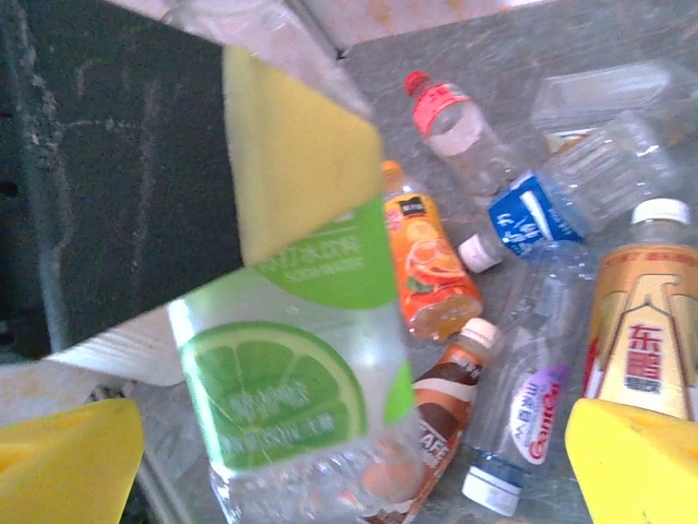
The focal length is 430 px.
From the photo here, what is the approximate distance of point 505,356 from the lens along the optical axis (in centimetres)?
28.6

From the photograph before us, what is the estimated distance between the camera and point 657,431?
7.4 cm

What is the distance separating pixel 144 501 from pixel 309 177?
0.54m

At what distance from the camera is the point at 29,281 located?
67 mm

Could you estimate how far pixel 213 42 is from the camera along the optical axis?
67 millimetres

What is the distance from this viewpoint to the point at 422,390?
30.6 cm

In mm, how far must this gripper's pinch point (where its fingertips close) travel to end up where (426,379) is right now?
233

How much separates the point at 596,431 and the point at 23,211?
11.0 cm

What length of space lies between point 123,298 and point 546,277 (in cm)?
28.7

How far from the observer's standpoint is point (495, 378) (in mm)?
283

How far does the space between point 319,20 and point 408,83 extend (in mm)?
361

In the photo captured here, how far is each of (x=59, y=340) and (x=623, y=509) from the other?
0.331 ft

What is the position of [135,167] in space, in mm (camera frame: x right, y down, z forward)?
(-33, -14, 65)

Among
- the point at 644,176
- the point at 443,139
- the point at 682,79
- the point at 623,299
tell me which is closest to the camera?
the point at 623,299

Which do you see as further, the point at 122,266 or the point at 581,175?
the point at 581,175

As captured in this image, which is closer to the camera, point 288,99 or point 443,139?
point 288,99

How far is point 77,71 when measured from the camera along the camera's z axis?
2.44 inches

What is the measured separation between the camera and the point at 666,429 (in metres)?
0.07

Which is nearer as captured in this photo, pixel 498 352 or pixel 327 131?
pixel 327 131

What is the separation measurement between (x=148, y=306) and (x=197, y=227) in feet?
0.05

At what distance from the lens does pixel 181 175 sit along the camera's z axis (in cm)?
6.7

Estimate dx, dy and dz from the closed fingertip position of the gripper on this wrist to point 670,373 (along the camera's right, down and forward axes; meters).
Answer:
(0.161, 0.024, 0.122)

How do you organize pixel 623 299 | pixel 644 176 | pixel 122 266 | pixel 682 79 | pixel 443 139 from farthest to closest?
pixel 443 139 > pixel 682 79 > pixel 644 176 > pixel 623 299 > pixel 122 266

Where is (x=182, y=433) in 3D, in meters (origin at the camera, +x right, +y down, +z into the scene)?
(-0.206, 0.212, 0.512)

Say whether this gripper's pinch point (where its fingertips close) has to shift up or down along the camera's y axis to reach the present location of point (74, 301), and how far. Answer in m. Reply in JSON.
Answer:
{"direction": "up", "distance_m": 0.029}

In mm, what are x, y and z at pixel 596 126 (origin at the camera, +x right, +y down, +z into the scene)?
(193, -105, 335)

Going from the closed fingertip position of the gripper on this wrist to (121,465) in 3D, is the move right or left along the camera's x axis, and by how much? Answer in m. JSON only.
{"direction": "left", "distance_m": 0.047}
